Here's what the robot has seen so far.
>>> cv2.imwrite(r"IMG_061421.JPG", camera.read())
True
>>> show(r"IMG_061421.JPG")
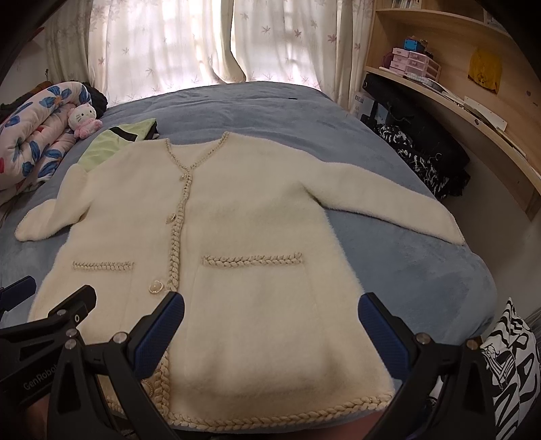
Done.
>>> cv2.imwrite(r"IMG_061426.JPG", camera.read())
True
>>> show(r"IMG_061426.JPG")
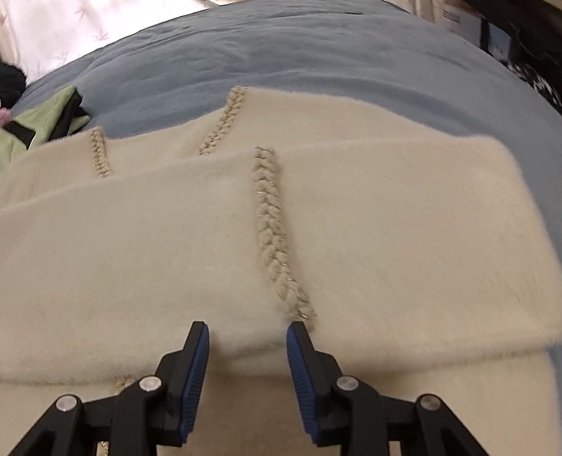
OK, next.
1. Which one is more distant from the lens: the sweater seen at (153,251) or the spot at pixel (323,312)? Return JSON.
{"estimate": "sweater seen at (153,251)"}
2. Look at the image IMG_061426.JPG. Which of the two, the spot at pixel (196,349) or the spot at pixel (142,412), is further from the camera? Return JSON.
{"estimate": "spot at pixel (196,349)"}
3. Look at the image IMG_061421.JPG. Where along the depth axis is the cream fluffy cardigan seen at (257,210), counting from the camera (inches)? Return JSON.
{"estimate_in": 13.2}
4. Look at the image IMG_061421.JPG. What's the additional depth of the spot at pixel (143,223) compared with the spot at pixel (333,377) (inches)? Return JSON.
{"estimate_in": 5.3}
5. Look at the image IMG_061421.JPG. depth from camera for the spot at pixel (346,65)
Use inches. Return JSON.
{"estimate_in": 36.1}
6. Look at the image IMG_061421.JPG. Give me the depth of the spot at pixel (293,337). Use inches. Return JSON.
{"estimate_in": 7.8}
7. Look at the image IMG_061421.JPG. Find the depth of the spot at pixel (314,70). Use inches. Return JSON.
{"estimate_in": 39.2}
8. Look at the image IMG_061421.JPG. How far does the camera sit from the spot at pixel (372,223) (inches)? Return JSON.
{"estimate_in": 13.3}
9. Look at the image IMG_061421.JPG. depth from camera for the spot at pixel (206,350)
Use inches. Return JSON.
{"estimate_in": 7.1}
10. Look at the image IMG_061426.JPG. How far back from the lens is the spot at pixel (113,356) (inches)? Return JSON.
{"estimate_in": 4.8}
